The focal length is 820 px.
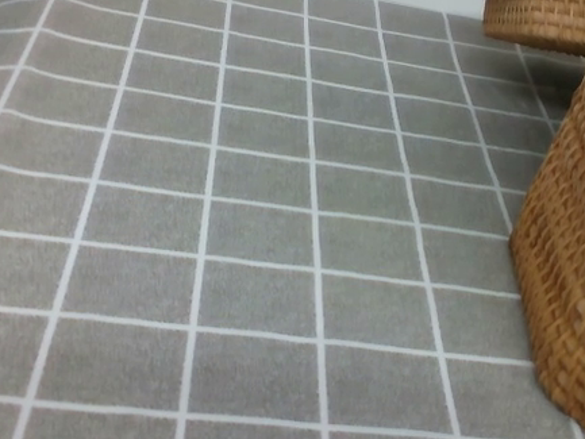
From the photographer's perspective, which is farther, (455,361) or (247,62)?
(247,62)

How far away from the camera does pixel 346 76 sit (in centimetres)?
54.5

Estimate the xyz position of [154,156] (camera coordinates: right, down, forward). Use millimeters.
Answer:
(-70, -33, 427)

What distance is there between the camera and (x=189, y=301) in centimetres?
35.4

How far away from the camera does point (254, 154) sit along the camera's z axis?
450mm

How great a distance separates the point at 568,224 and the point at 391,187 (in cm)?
12.0

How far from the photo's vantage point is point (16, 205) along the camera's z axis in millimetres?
374

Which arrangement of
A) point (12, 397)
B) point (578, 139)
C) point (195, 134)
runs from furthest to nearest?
point (195, 134), point (578, 139), point (12, 397)

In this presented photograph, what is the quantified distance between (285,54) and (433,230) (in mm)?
177

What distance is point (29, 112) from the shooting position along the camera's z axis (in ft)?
1.404

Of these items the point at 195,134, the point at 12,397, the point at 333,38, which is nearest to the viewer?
the point at 12,397

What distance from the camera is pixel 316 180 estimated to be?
0.445 m

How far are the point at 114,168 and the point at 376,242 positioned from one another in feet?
0.444

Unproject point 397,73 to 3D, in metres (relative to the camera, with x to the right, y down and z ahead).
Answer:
(0.073, -0.101, 0.566)

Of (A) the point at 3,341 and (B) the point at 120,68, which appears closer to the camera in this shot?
(A) the point at 3,341

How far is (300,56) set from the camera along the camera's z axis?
55.0 centimetres

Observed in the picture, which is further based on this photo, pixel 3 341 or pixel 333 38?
pixel 333 38

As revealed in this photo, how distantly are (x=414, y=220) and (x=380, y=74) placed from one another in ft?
0.509

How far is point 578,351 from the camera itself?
336 mm

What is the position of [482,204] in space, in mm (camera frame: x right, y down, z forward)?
(110, -9, 467)

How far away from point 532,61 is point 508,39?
0.435 ft

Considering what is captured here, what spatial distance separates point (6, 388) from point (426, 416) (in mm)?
163

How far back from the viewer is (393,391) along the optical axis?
0.341m
